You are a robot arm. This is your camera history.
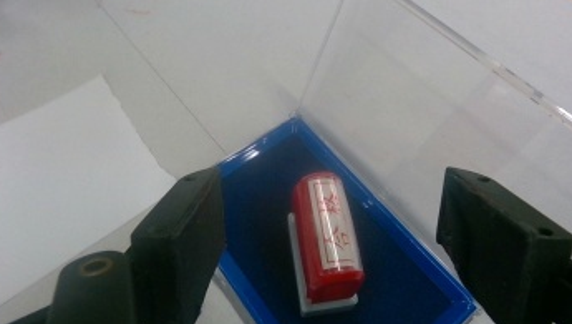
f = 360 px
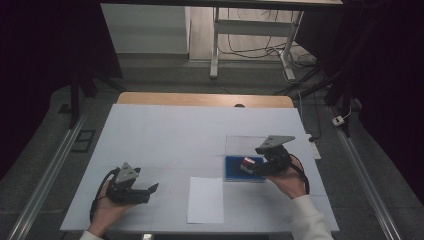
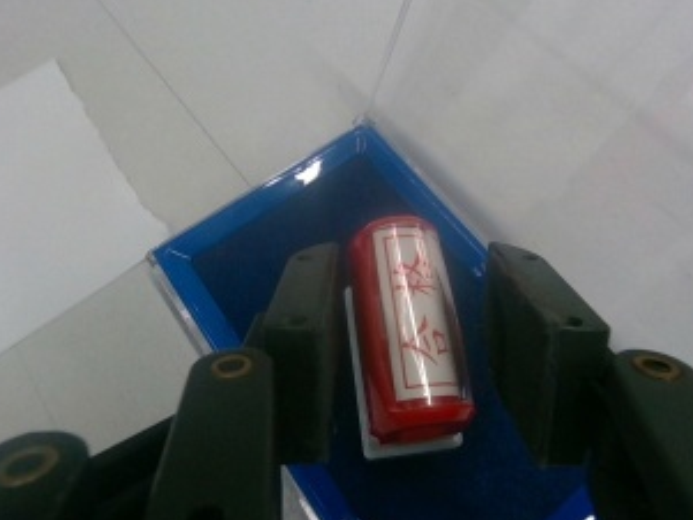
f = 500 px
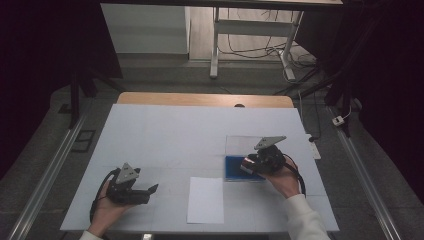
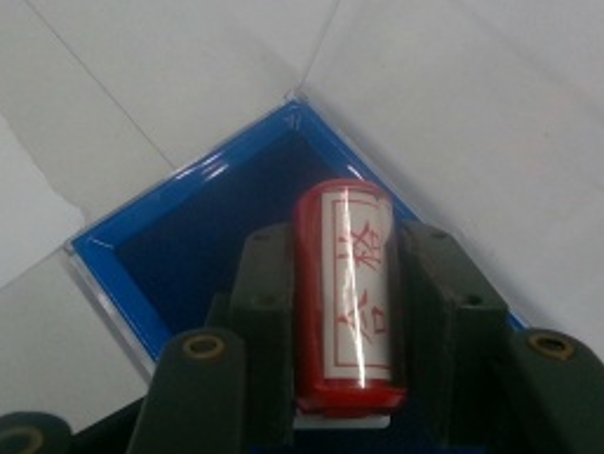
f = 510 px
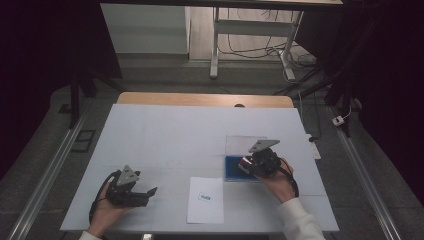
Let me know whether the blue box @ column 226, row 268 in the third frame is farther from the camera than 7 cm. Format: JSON {"answer": true}
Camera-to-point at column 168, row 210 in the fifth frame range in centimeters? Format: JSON {"answer_cm": 14.7}
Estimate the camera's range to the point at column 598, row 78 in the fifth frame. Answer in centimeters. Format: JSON {"answer_cm": 19.9}
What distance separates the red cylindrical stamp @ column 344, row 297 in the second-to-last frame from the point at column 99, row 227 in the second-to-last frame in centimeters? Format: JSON {"answer_cm": 8.5}
